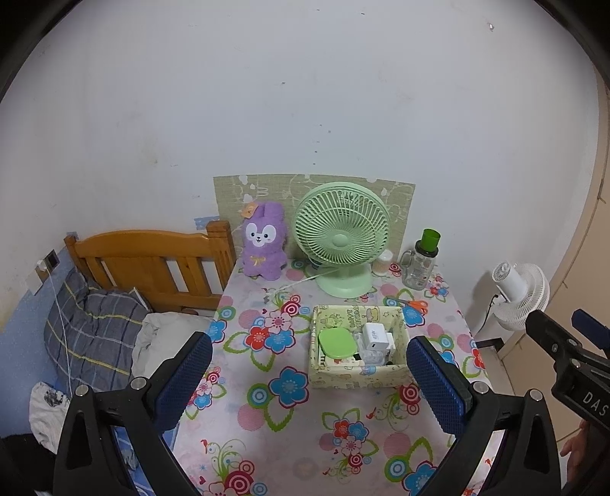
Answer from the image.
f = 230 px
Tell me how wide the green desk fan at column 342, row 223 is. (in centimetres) About 20.9 cm
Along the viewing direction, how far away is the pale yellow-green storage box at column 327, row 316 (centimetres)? About 50.9 cm
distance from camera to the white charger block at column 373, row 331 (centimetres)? About 47.2 cm
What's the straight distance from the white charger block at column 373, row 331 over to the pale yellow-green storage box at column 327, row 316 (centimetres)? About 10.8 cm
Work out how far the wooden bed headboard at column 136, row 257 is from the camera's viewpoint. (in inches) About 29.8 in
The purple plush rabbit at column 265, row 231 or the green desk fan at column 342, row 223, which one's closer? The green desk fan
